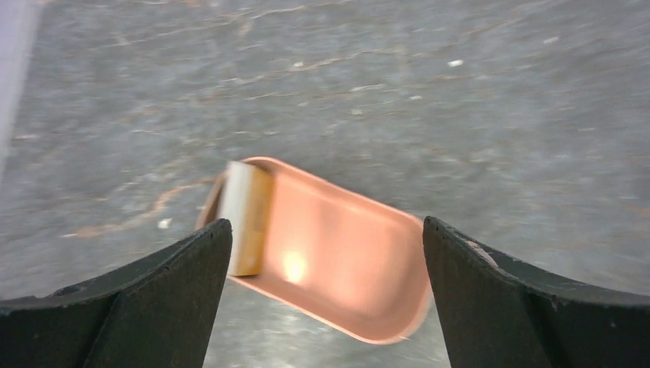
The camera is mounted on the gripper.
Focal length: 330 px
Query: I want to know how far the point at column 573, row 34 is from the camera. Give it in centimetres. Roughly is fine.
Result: About 32 cm.
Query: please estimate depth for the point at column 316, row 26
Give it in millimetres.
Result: About 347 mm.
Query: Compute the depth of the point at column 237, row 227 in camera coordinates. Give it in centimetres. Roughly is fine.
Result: About 25 cm.
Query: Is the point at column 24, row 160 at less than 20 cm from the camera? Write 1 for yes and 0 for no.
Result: 0
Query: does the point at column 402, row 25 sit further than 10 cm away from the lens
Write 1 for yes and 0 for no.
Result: 1
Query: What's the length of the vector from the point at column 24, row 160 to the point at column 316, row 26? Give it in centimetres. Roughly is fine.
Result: About 33 cm.
